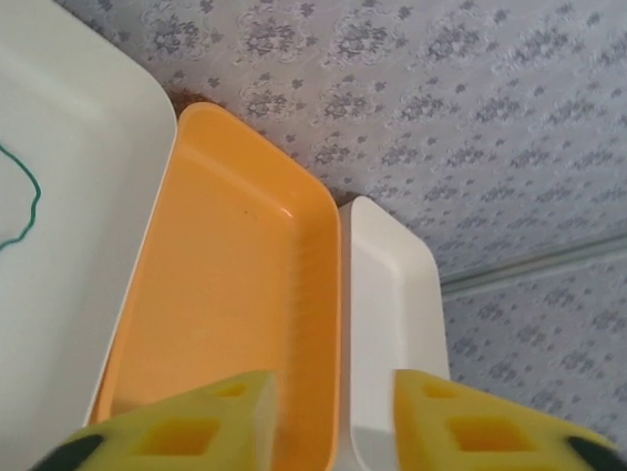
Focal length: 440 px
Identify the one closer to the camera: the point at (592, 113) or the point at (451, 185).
the point at (592, 113)

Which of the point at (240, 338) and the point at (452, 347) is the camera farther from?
the point at (452, 347)

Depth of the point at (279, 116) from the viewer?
roughly 19.5 inches

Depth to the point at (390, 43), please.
roughly 16.1 inches

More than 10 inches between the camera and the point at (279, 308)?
yes

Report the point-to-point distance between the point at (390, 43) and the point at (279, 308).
roughly 12.5 inches

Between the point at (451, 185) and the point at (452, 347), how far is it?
roughly 16.1 inches

